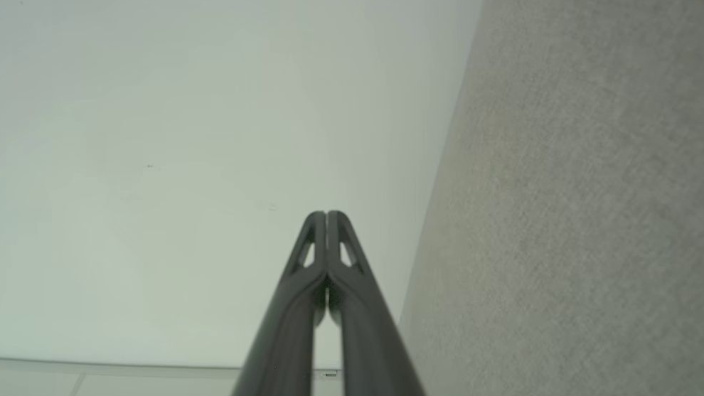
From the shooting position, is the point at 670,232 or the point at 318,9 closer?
the point at 670,232

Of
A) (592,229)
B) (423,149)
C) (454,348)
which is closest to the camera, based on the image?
(592,229)

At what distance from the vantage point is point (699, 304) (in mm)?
131

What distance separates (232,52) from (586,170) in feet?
1.73

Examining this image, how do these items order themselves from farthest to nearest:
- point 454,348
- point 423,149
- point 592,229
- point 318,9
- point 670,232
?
point 423,149 → point 318,9 → point 454,348 → point 592,229 → point 670,232

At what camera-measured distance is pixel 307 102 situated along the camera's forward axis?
0.60 meters

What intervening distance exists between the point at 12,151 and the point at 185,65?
0.37 m

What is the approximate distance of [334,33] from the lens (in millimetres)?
541

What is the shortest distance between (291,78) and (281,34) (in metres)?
0.07

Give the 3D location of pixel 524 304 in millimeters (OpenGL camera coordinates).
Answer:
(111, -69, -232)

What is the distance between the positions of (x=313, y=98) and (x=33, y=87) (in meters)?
0.47

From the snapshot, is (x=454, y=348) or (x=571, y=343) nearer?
(x=571, y=343)

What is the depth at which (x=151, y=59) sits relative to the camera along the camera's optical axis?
53.9 cm

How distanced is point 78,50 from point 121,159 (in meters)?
0.20

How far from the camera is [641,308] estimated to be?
15.4cm

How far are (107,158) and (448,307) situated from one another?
0.65 metres

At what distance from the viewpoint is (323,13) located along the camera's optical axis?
525mm

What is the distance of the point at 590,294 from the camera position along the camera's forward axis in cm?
18.0

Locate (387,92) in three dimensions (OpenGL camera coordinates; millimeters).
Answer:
(59, 180, -596)

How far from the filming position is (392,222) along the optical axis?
756 mm

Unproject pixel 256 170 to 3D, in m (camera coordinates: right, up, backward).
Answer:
(-0.188, 0.054, -0.667)

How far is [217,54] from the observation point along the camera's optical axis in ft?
1.79

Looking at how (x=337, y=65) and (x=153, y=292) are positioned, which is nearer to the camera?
(x=337, y=65)
